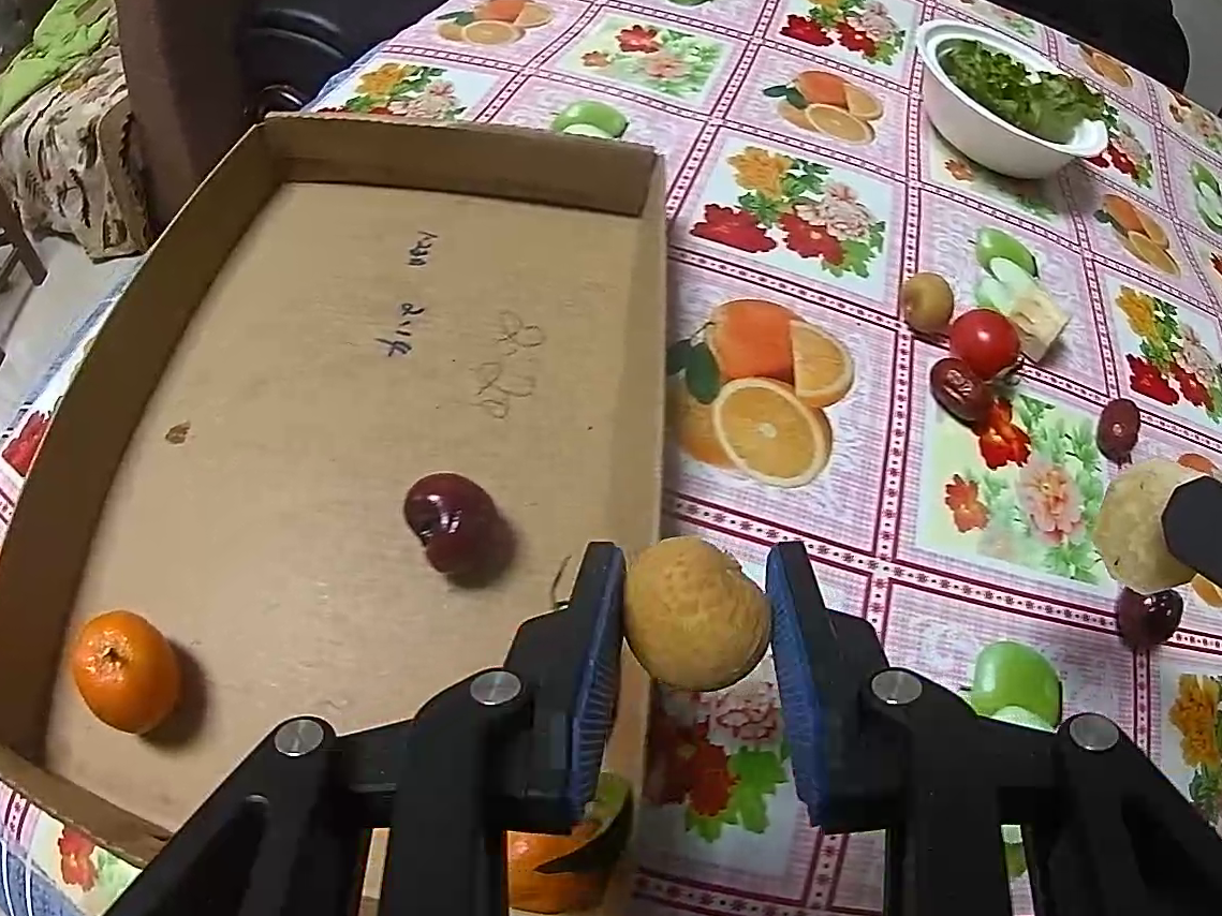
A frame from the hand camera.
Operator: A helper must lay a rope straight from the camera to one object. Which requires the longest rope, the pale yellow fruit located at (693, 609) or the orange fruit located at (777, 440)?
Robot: The orange fruit.
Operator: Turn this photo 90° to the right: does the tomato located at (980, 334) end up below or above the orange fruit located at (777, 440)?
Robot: Below.
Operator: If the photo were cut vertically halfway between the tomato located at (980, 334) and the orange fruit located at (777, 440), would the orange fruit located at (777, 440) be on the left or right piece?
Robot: Left.
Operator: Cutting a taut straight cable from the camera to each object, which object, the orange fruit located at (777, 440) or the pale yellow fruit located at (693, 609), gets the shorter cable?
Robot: The pale yellow fruit.
